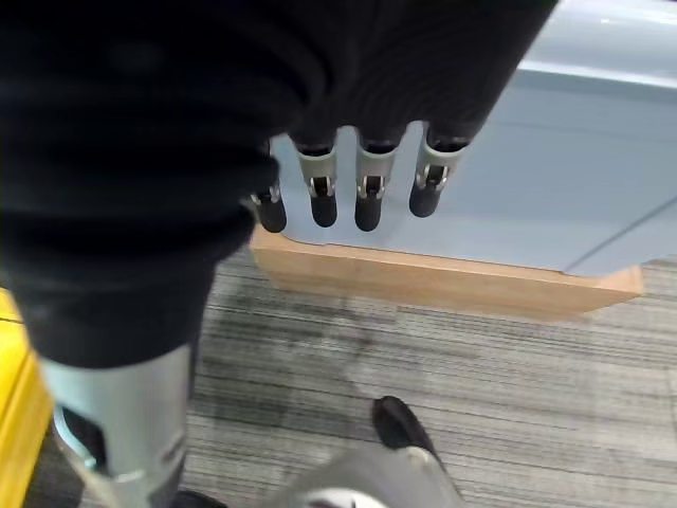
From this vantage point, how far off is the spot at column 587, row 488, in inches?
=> Approx. 19.6in.
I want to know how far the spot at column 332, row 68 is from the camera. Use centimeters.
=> Approx. 6.2cm.
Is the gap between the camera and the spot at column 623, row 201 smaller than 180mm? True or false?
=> False.
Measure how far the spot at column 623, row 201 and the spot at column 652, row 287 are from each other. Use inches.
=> Approx. 20.7in.
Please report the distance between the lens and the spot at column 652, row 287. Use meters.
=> Approx. 0.597m.
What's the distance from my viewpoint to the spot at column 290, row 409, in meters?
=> Approx. 0.552m.
